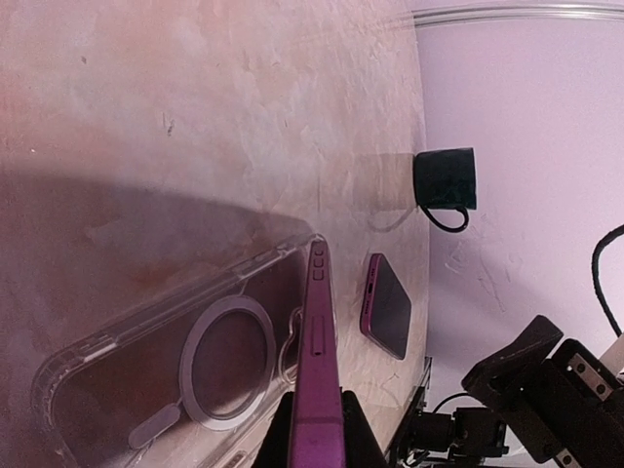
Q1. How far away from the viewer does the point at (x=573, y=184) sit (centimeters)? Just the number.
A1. 51.7

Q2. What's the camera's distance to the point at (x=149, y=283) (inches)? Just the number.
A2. 3.8

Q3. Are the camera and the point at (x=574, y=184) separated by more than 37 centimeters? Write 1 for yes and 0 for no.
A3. 1

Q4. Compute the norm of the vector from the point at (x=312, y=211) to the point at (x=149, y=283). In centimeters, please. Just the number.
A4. 11.0

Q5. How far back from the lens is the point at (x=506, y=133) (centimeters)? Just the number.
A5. 57.6

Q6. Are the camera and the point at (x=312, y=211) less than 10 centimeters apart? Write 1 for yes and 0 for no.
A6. 0

